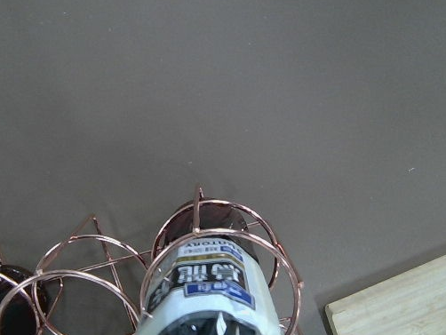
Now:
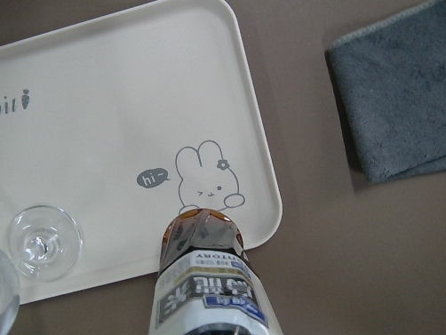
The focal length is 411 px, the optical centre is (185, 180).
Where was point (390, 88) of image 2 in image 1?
out of view
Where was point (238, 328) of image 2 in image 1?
moved
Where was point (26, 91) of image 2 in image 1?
out of view
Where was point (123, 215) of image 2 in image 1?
out of view
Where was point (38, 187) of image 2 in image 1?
out of view
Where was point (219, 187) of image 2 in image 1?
out of view
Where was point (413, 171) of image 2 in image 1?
out of view
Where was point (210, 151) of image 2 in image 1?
out of view
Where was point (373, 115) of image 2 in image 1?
out of view
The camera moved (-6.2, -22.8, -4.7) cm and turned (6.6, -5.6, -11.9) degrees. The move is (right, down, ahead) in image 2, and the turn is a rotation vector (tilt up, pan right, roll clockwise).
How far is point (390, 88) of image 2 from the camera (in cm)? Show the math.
Same point in image 1: out of view, so can't triangulate
Depth by eye ~ 33.5 cm
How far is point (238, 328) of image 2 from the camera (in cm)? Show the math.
Same point in image 1: it moved, so can't triangulate
Depth by eye ~ 16.1 cm
